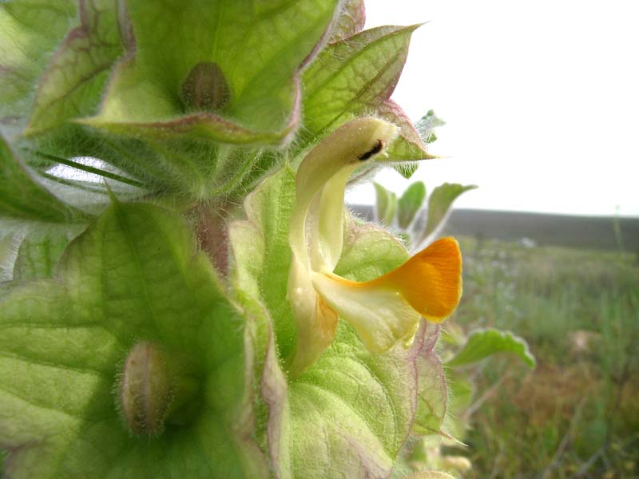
What distance separates the orange flower lip near [398, 295] from the camera?

approximately 9.9 centimeters

Guess how far the hooded upper petal near [325, 228] is from the lens.

approximately 10.6 centimeters

What is the true 3D distance from the orange flower lip near [398, 295] to the hooded upper petal near [325, 228]?

approximately 1.4 centimeters

Distance of the flower bud near [154, 389] relative to pixel [148, 81]?

approximately 3.4 centimeters

Checking: how far is pixel [319, 71] from my camera right now?

approximately 10.7 centimeters

How much distance separates the camera from the flower bud near [154, 389]?

approximately 9.5 centimeters

What's the camera's distance to pixel [148, 81]?

approximately 9.3 centimeters

